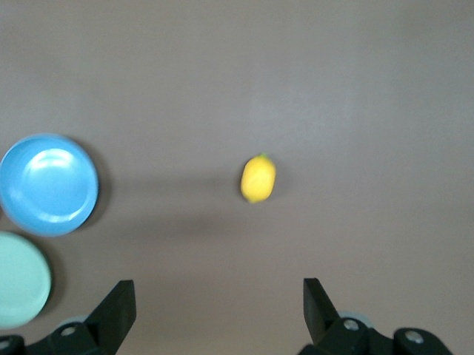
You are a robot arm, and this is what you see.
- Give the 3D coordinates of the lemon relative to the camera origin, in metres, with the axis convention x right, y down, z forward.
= (0.033, 0.008, 0.509)
